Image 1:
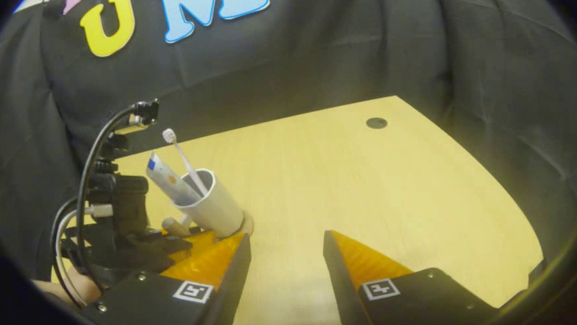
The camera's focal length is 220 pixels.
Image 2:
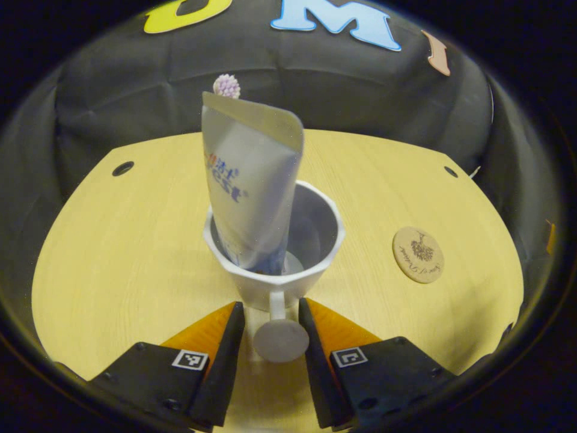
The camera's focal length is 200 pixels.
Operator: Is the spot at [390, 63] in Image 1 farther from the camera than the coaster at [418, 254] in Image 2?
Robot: yes
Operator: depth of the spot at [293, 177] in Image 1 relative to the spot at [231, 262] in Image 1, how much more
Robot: approx. 28.6 cm
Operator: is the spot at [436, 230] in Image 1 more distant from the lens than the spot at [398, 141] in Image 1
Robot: no
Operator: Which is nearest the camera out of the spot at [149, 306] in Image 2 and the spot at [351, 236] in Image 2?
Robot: the spot at [149, 306] in Image 2
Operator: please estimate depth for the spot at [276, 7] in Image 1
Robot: approx. 41.1 cm
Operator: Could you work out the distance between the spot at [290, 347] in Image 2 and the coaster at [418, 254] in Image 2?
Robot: approx. 21.7 cm
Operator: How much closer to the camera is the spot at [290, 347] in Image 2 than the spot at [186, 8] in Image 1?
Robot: 32.1 cm
